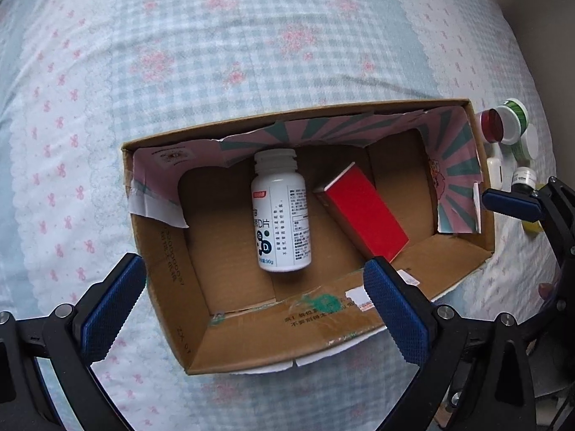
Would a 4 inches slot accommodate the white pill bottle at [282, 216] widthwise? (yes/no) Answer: Yes.
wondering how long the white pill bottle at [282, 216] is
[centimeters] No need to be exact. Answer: close to 10 centimeters
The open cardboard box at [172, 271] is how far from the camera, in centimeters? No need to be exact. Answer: 18 centimeters or so.
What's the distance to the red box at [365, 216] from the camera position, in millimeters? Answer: Approximately 218 millimeters.
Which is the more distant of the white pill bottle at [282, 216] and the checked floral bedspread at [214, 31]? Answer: The checked floral bedspread.
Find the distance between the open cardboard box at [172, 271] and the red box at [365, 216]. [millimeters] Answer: I get 170 millimeters.
